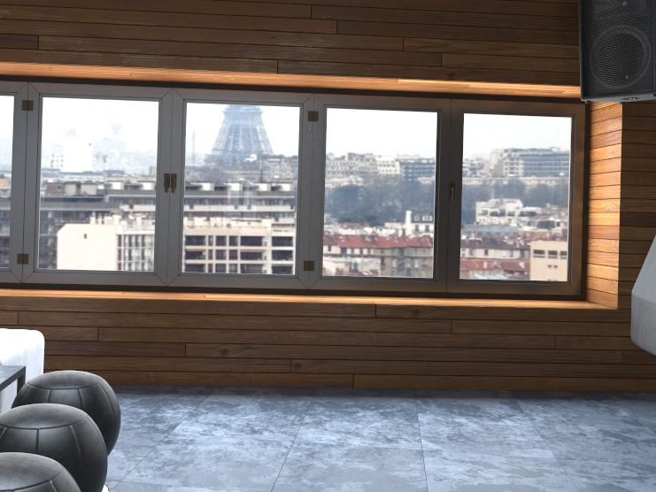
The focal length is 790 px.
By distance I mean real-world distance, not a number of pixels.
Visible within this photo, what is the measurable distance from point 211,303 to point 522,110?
255 cm

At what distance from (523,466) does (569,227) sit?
8.21 ft

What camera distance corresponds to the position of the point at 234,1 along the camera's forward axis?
482 centimetres

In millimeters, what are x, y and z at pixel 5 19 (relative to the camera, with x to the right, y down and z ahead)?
(-1968, -1386, 4652)

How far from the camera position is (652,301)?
4.33 feet

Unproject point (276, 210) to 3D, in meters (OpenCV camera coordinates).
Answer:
(-0.35, -0.25, 5.36)

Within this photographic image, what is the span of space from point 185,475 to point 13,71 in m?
3.06

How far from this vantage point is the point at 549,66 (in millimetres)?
5064

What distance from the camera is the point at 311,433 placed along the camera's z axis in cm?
391

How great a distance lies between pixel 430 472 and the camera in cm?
337

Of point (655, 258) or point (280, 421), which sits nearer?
point (655, 258)

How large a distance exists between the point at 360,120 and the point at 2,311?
2638 millimetres

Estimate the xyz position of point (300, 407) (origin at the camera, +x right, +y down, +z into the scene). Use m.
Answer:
(-0.16, 0.90, 4.42)

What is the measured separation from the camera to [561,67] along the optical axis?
507cm

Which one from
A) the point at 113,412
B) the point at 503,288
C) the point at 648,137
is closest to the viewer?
the point at 113,412

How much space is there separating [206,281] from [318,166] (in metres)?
1.09

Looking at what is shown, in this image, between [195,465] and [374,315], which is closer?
[195,465]

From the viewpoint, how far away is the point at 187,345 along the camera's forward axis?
4.86 m

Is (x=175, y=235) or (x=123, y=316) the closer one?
(x=123, y=316)

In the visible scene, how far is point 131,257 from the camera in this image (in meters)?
5.26

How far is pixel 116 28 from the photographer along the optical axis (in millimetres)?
4730

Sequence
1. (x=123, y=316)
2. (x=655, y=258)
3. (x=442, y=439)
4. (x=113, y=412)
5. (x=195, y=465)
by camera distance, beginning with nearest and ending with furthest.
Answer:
(x=655, y=258)
(x=113, y=412)
(x=195, y=465)
(x=442, y=439)
(x=123, y=316)

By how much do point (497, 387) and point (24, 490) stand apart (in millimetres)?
3792
